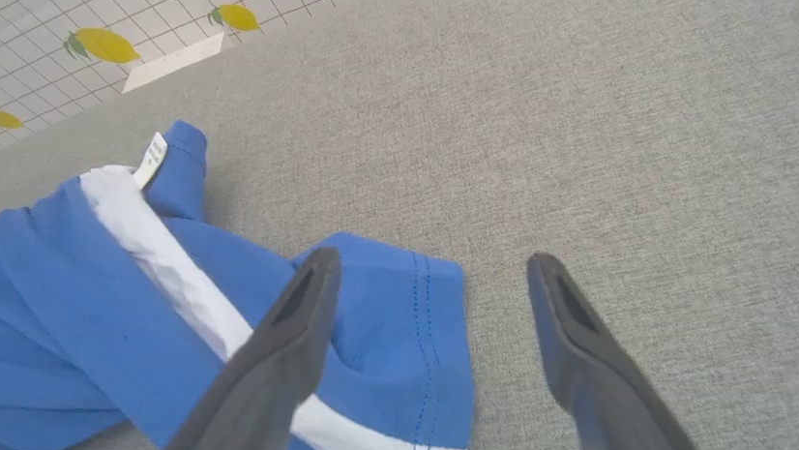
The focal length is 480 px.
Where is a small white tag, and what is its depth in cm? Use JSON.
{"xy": [156, 152], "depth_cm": 23.8}
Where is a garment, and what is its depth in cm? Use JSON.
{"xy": [82, 316], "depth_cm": 19.0}
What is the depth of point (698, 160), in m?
0.191
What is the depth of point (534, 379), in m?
0.169
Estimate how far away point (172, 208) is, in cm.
23.1
